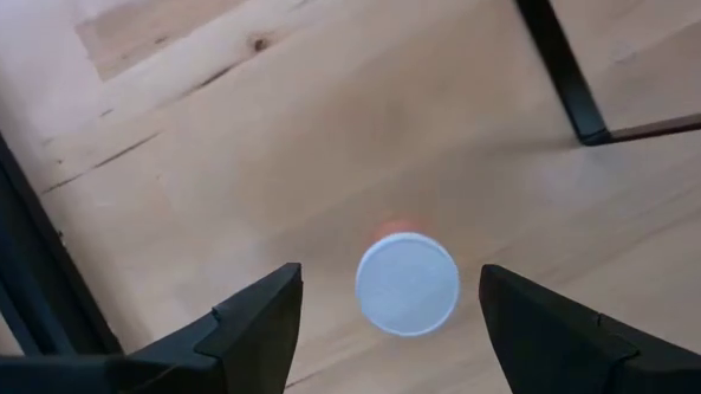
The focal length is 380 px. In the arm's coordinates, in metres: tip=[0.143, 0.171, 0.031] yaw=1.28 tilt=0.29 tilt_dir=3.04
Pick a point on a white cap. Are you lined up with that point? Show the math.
White cap: at (407, 272)
Where the gripper would land: (399, 283)
Gap right in the picture ≈ 0.001 m
Gap up in the picture ≈ 0.007 m
Picture right, in the arm's axes = (cos(yaw), sin(yaw)) = (cos(1.28), sin(1.28)) = (0.287, 0.958)
Picture up, in the arm's axes = (-sin(yaw), cos(yaw)) = (-0.958, 0.287)
Move = gap right · picture right + gap up · picture up = 0.001 · (0.287, 0.958) + 0.007 · (-0.958, 0.287) = (-0.006, 0.003) m
New position = tip + move = (0.143, 0.171) + (-0.006, 0.003) = (0.137, 0.174) m
Distance to move = √((-0.006)² + 0.003²) = 0.007 m
Lined up (within 0.02 m)? 0.007 < 0.02, so yes
